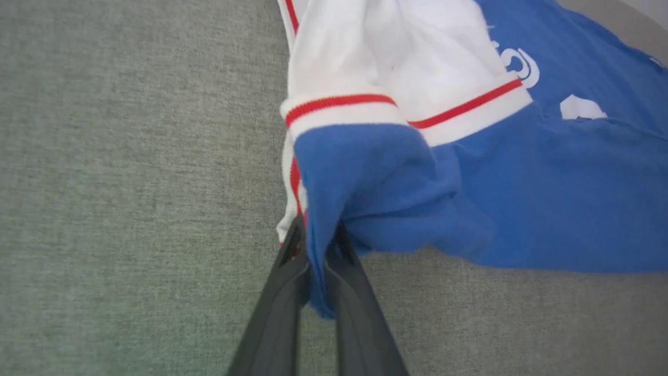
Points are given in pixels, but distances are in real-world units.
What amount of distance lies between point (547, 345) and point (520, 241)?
71 mm

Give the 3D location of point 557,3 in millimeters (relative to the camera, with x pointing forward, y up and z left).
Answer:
(245, 163, -197)

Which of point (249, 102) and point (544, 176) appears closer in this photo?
point (249, 102)

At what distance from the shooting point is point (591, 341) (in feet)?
0.584

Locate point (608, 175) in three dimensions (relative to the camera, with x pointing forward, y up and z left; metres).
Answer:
(0.197, 0.009, -0.197)

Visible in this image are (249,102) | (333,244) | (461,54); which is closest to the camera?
(333,244)

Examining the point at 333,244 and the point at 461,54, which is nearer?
the point at 333,244

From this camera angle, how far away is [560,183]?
182mm

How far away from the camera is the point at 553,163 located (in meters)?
0.183

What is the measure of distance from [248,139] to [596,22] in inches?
15.08

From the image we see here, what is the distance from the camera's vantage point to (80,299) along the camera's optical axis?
0.330ft

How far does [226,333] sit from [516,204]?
0.168 metres

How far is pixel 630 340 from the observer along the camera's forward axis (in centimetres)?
19.3

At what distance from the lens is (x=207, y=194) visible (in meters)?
0.119

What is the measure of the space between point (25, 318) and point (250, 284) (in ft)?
0.277

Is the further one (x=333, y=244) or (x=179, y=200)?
(x=179, y=200)

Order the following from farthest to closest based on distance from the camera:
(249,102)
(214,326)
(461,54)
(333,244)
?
1. (461,54)
2. (249,102)
3. (214,326)
4. (333,244)

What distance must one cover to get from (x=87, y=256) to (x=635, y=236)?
32.9cm

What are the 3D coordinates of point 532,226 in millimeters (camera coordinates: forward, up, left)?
(165, -23, -118)

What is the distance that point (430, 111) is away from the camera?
149mm

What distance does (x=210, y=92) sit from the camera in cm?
13.0

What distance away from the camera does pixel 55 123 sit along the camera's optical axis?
0.109 m

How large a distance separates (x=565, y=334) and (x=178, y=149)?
9.74 inches
